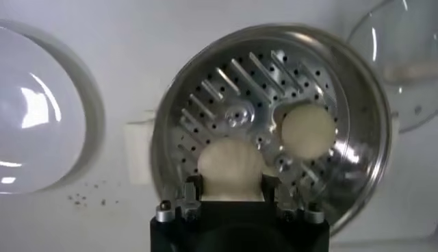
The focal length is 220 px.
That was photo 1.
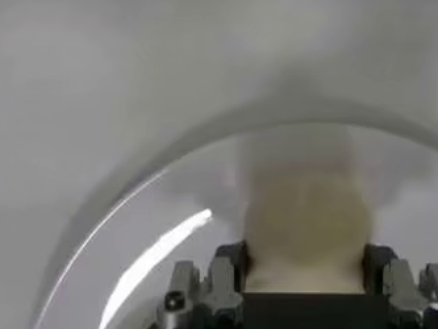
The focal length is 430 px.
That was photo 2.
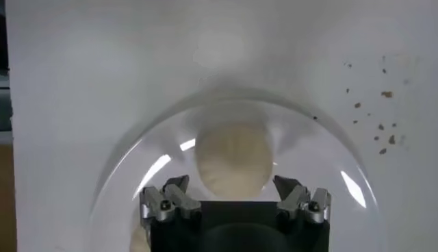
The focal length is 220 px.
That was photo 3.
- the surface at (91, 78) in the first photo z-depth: 0.426 m
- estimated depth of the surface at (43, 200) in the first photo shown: 0.480 m
